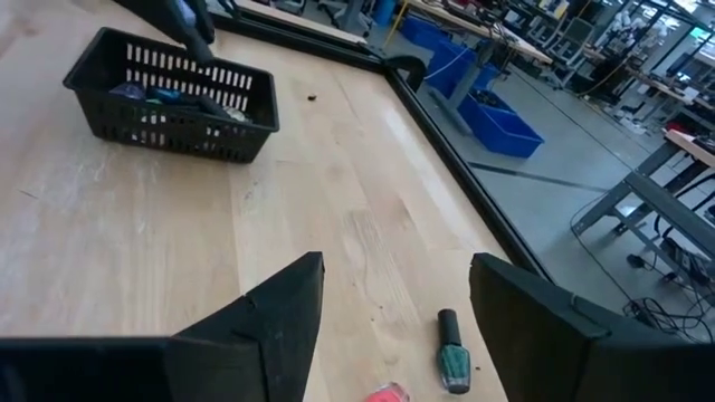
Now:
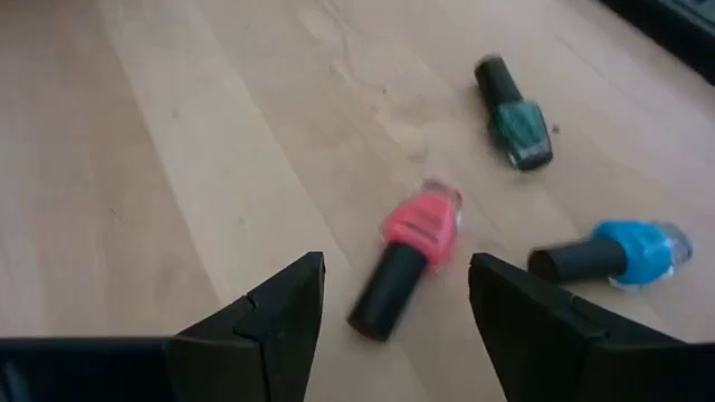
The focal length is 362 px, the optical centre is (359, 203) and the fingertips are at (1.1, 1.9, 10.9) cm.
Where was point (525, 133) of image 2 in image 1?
[457, 368]
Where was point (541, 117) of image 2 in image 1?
[468, 360]
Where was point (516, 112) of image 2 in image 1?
[455, 352]
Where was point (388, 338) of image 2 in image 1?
out of view
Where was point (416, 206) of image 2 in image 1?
[382, 397]
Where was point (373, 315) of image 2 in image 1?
out of view
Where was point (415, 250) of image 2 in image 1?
out of view
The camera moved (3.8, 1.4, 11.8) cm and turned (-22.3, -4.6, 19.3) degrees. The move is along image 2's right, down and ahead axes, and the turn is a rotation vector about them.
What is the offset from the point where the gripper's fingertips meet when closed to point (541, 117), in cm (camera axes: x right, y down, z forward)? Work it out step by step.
In image 1: (468, 360)
Lens distortion: small
Corrected for the turn = (468, 360) rotated by (22.3, 4.6, -19.3) degrees = (514, 168)
Parallax in y = 168 - 117 = 51 px
Pixels from centre = 168 - 203 = -35 px
Depth = (focal length · move down - pixels from centre · move ahead) / parallax = (362 · 1.4 - (-35) · 11.8) / 51 = (506.8 - (-413)) / 51 = 919.8 / 51 = 18.0 cm
Right of the camera = (x - centre x) · depth / focal length = (541 - 359) · 18.0 / 362 = 9.0 cm
Down from the camera = (y - centre y) · depth / focal length = (117 - 203) · 18.0 / 362 = -4.3 cm
Offset = (right, down, depth) - fingertips = (9.0, -4.3, 18.0) - (1.1, 1.9, 10.9) = (7.9, -6.2, 7.1) cm
Between the fingers? no
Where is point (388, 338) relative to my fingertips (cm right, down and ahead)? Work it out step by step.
In image 1: out of view, so can't triangulate
Depth ≈ 11.6 cm
Right of the camera = (x - centre x) · depth / focal length = (388 - 359) · 11.6 / 362 = 0.9 cm
Down from the camera = (y - centre y) · depth / focal length = (338 - 203) · 11.6 / 362 = 4.3 cm
Offset = (right, down, depth) - fingertips = (0.9, 4.3, 11.6) - (1.1, 1.9, 10.9) = (-0.2, 2.4, 0.7) cm
Between the fingers? no
